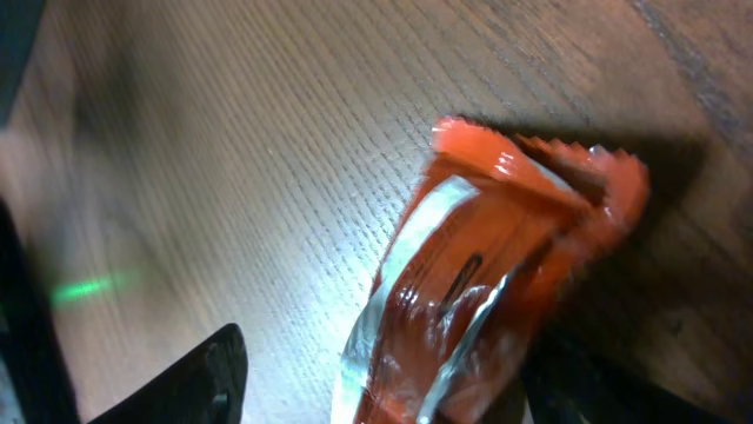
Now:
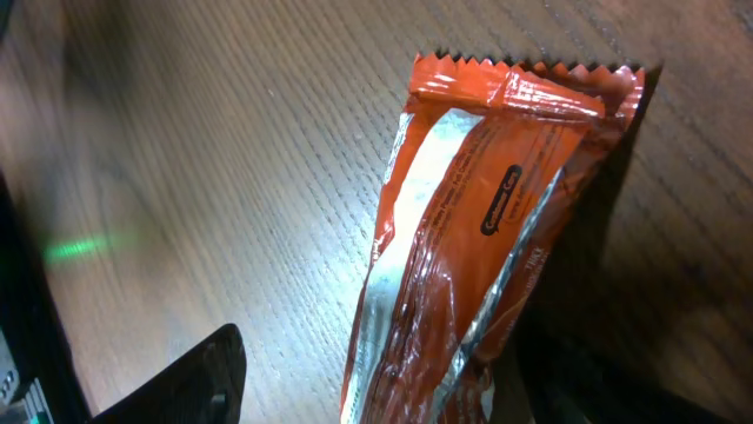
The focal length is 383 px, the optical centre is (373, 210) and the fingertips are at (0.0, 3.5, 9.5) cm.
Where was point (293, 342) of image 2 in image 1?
[295, 391]
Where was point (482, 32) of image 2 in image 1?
[464, 100]
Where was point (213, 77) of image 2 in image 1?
[215, 134]
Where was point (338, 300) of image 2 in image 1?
[338, 351]
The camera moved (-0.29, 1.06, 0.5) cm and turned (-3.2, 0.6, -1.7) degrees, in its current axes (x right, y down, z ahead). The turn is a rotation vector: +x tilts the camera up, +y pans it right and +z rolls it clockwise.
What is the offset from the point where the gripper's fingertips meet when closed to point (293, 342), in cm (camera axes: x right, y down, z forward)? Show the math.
In image 1: (295, 391)
Lens distortion: small
Without the rotation = (295, 391) rotated by (3.2, -0.6, 1.7) degrees = (288, 363)
Disparity in y = 363 − 342 = 21 px
Pixels from centre = 363 − 210 = 153 px
Depth = (focal length × move down − pixels from centre × move ahead) ÷ disparity = (383 × 1.06 − 153 × 0.5) ÷ 21 = (405.98 − 76.5) ÷ 21 = 329.48 ÷ 21 = 15.7 cm
Right of the camera = (x − centre x) × depth ÷ focal length = (293 − 373) × 15.7 ÷ 383 = -3.3 cm
Down from the camera = (y − centre y) × depth ÷ focal length = (342 − 210) × 15.7 ÷ 383 = 5.4 cm
From the fingertips = (right, down, depth) − fingertips = (-3.3, 5.4, 15.7) − (0.0, 3.5, 9.5) = (-3.3, 1.9, 6.2) cm
Between the fingers? no
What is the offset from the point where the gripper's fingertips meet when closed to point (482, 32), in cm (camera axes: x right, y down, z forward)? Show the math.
In image 1: (464, 100)
Lens distortion: small
Without the rotation = (464, 100) rotated by (3.2, -0.6, 1.7) degrees = (465, 80)
Disparity in y = 80 − 32 = 48 px
Pixels from centre = 80 − 210 = -130 px
Depth = (focal length × move down − pixels from centre × move ahead) ÷ disparity = (383 × 1.06 − (-130) × 0.5) ÷ 48 = (405.98 − (-65)) ÷ 48 = 470.98 ÷ 48 = 9.8 cm
Right of the camera = (x − centre x) × depth ÷ focal length = (482 − 373) × 9.8 ÷ 383 = 2.8 cm
Down from the camera = (y − centre y) × depth ÷ focal length = (32 − 210) × 9.8 ÷ 383 = -4.6 cm
From the fingertips = (right, down, depth) − fingertips = (2.8, -4.6, 9.8) − (0.0, 3.5, 9.5) = (2.8, -8.1, 0.3) cm
Between the fingers? no
